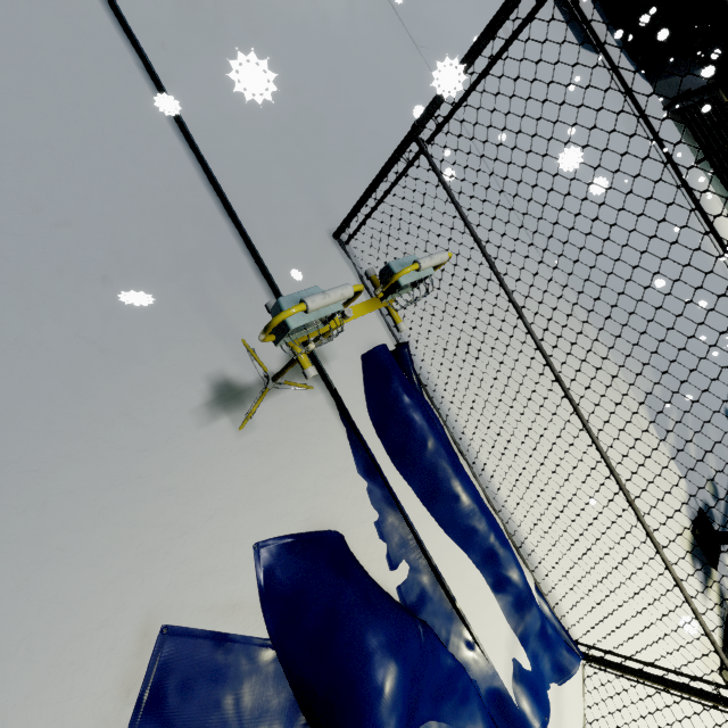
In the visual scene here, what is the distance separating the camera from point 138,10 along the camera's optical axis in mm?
3629

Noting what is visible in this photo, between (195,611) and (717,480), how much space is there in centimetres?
1046

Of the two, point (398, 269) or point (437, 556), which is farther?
point (437, 556)

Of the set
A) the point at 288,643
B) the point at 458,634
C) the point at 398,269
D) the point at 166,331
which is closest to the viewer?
the point at 398,269

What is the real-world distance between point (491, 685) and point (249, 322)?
13.1ft

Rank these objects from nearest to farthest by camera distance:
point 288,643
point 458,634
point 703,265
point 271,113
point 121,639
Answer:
point 121,639 < point 288,643 < point 458,634 < point 271,113 < point 703,265

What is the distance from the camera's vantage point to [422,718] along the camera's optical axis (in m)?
2.93

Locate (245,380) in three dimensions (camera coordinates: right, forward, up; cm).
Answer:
(-103, 315, -14)

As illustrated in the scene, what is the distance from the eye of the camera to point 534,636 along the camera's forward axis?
3.63m

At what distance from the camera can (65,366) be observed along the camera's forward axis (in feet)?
8.27

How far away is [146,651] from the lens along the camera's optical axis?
89.7 inches

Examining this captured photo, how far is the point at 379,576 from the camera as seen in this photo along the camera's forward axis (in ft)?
10.5

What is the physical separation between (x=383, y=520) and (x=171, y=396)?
2.14m

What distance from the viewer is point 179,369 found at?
2.90 meters

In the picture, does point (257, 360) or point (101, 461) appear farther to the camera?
point (257, 360)

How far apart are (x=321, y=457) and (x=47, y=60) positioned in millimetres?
4187

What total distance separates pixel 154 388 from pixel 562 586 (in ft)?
15.3

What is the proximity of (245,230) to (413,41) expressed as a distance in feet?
18.8

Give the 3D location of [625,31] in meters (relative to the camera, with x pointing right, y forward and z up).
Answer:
(13.47, 18.78, 17.17)

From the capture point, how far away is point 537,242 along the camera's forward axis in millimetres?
6469

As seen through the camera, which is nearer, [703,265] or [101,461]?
[101,461]

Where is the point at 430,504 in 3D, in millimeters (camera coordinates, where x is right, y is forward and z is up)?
(638, 3492, -1348)

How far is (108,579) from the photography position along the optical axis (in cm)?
229
